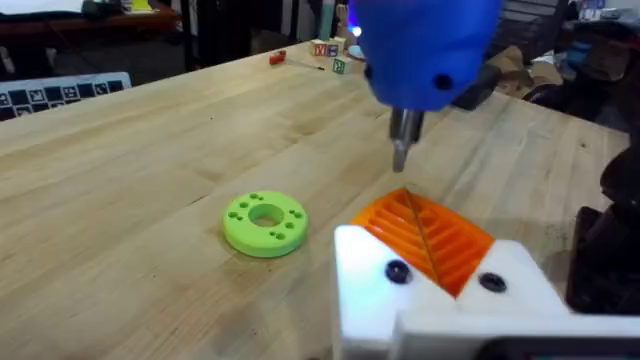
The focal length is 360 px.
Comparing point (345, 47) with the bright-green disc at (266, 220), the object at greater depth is point (345, 47).
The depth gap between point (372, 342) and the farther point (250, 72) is 677 millimetres.
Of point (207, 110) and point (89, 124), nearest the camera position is point (89, 124).
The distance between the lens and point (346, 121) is 636 millimetres.
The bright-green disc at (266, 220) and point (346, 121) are 297 millimetres apart.
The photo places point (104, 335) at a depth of 282 millimetres.
